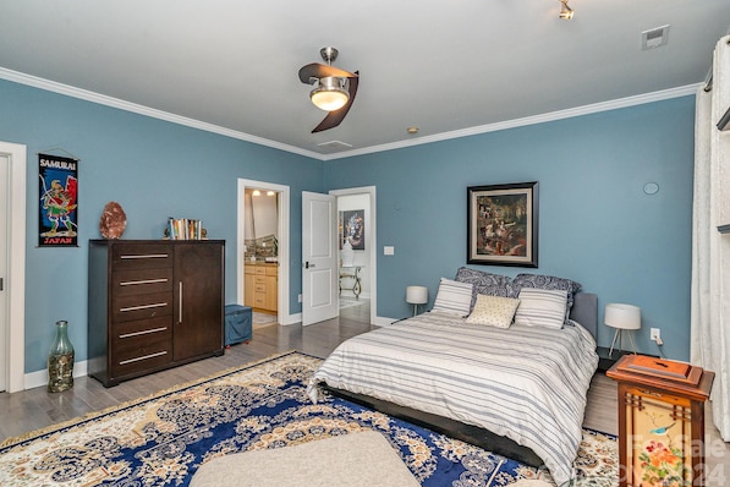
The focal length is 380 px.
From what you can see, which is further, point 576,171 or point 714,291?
point 576,171

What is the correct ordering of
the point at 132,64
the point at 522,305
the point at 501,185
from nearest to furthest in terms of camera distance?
the point at 132,64 → the point at 522,305 → the point at 501,185

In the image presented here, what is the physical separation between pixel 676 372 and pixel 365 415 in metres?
1.94

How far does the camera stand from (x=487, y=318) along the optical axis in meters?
3.62

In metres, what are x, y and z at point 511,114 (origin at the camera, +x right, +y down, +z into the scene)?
(1.66, -1.46, 4.28)

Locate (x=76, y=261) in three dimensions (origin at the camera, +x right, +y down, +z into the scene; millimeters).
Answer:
(-2757, 170, 3570)

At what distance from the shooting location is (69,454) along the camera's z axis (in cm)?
226

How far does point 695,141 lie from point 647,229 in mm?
890

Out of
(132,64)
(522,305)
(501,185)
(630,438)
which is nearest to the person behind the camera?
(630,438)

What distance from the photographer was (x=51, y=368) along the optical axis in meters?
3.21

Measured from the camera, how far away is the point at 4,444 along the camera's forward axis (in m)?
2.35

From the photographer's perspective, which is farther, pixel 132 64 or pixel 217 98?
pixel 217 98

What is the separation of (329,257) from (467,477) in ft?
14.4

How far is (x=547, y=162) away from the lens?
171 inches

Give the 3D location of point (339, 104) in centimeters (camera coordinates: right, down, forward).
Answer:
(-18, -94, 256)

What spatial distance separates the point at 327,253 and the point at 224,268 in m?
2.10

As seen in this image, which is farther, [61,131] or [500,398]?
[61,131]

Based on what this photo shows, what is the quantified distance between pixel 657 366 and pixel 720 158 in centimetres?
173

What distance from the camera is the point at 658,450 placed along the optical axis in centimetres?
154

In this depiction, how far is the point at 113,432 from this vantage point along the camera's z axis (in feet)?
8.26

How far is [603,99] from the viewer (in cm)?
386

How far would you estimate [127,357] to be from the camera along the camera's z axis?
3.45m

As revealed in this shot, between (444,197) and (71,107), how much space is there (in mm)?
4193
